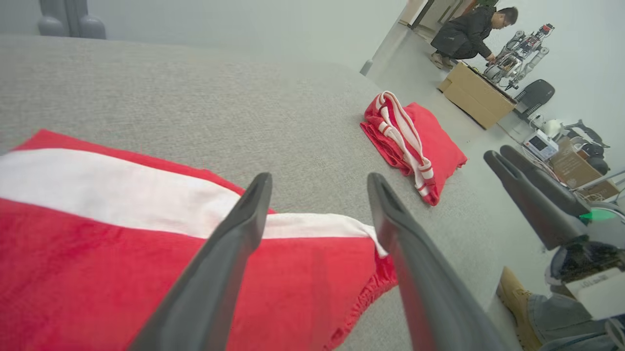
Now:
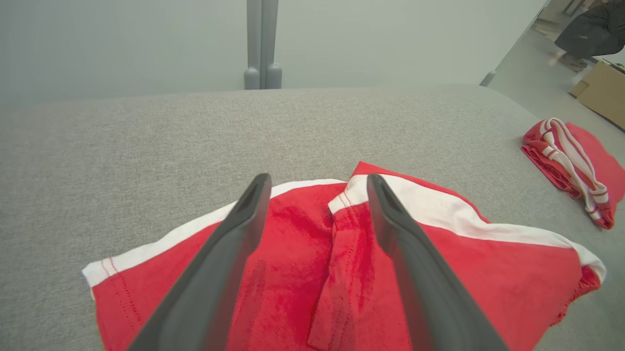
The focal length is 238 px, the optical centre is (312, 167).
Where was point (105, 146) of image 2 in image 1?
out of view
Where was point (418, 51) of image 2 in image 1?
[291, 28]
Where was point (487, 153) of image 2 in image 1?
[317, 128]
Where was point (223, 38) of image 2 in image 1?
out of view
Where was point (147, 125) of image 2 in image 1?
out of view
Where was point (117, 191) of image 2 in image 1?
out of view
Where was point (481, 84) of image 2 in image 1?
[361, 71]
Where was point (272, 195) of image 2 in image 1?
out of view
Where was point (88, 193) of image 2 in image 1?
out of view
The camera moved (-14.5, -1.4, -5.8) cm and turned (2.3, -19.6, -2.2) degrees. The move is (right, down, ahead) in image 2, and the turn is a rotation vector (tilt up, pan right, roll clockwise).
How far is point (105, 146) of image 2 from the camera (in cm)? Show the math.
Same point in image 1: out of view, so can't triangulate
Estimated depth ~ 22.6 cm
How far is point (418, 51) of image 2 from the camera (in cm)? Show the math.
Same point in image 1: (291, 28)
Lens distortion: small
With the camera's turn undone = (291, 28) rotated by (-2.3, 19.6, 2.2) degrees = (379, 37)
Disparity in x = 379 - 418 = -39 px
Pixels from centre = 379 - 312 = 67 px
Depth = (focal length * move right - pixels from centre * move ahead) / disparity = (238 * (-14.5) - 67 * (-5.8)) / (-39) = (-3451 - (-388.6)) / (-39) = -3062.4 / (-39) = 78.5 cm
